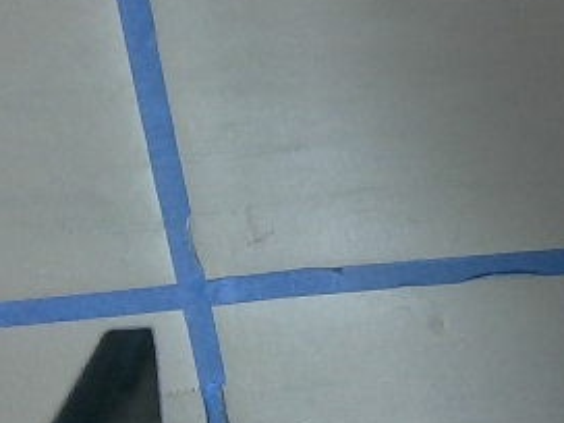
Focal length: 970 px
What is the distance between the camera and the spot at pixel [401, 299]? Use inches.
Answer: about 13.1 in
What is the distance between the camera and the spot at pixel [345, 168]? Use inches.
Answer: about 12.4 in
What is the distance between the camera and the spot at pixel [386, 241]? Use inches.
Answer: about 12.7 in
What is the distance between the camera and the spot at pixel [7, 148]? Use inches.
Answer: about 12.8 in
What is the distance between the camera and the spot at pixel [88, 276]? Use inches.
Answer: about 13.5 in
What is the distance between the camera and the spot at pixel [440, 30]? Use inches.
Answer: about 11.5 in
